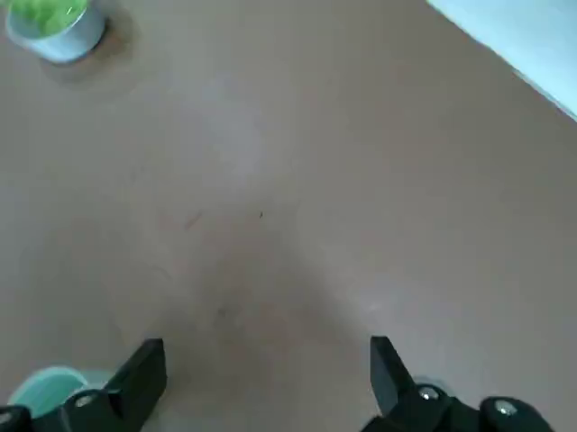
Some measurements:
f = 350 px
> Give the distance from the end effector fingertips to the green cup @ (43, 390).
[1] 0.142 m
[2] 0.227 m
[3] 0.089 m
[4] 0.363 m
2
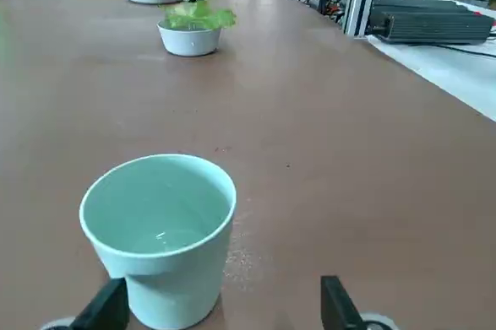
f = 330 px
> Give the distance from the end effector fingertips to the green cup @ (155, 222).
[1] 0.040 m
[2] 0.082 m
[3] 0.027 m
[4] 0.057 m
2
